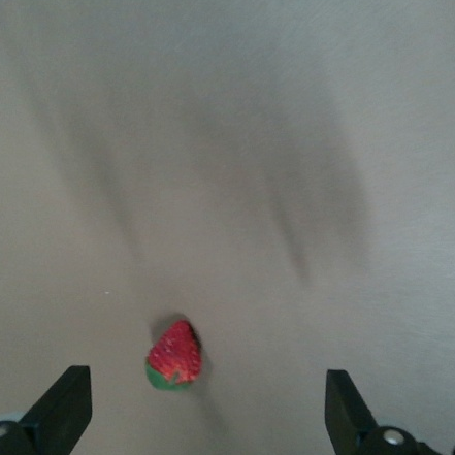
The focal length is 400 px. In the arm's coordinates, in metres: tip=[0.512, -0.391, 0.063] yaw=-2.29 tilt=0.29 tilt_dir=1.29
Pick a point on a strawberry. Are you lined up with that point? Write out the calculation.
Strawberry: at (174, 357)
Where the gripper would land: (246, 326)
Gap right in the picture: about -0.038 m
Gap up in the picture: about -0.016 m
Picture right, in the arm's axes = (cos(yaw), sin(yaw)) = (cos(-2.29), sin(-2.29)) = (-0.659, -0.752)
Picture up, in the arm's axes = (-sin(yaw), cos(yaw)) = (0.752, -0.659)
Move = gap right * picture right + gap up * picture up = -0.038 * (-0.659, -0.752) + (-0.016) * (0.752, -0.659) = (0.013, 0.039) m
Goal = tip + move = (0.512, -0.391) + (0.013, 0.039) = (0.525, -0.352) m
Distance to move = sqrt(0.013^2 + 0.039^2) = 0.041 m
Lined up (within 0.02 m)? 0.041 >= 0.02, so no
